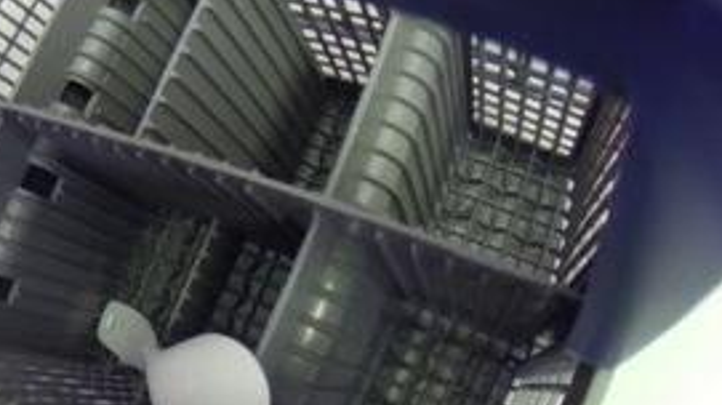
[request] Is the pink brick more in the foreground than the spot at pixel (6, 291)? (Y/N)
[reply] I don't see the pink brick anywhere in the frame.
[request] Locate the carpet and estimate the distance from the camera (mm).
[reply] I can't see the carpet here.
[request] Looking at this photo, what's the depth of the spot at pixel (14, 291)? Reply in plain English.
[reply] Looks like 173 mm.
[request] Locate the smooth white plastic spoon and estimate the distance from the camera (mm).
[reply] (214, 395), 115 mm
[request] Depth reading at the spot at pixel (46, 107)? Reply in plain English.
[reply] Looks like 169 mm.
